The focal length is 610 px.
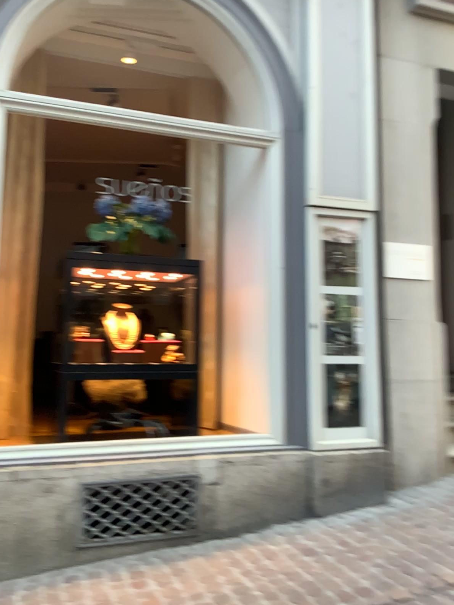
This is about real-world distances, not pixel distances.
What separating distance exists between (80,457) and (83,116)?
199cm

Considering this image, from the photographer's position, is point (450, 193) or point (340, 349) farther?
point (450, 193)

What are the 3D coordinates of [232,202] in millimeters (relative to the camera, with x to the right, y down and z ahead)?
(39, -756, 4567)

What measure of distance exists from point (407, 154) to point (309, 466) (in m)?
2.29

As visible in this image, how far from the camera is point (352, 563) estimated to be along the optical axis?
124 inches

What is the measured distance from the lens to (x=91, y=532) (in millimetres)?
3376

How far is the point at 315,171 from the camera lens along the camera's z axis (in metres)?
4.07

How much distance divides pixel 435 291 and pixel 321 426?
1387 mm

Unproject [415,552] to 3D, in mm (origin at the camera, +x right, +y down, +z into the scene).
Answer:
(983, 1300, 3236)

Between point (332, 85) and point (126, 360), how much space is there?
2.40 m

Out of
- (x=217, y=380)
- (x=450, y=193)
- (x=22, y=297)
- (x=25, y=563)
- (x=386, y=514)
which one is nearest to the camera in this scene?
(x=25, y=563)

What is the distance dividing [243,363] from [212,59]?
2188mm

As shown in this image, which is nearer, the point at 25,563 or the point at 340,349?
the point at 25,563

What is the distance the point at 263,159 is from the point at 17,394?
231 cm

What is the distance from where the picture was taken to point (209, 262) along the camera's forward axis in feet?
14.7

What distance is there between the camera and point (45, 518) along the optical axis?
129 inches

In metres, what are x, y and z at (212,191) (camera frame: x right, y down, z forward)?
(-0.11, -0.86, 4.64)

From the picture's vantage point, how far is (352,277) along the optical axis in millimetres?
4300

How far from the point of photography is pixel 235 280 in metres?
4.44

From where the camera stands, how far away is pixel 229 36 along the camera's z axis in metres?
4.03

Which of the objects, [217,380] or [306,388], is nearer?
[306,388]

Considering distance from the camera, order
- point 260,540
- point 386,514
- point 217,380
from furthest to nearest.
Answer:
point 217,380 → point 386,514 → point 260,540

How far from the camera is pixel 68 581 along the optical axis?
310cm
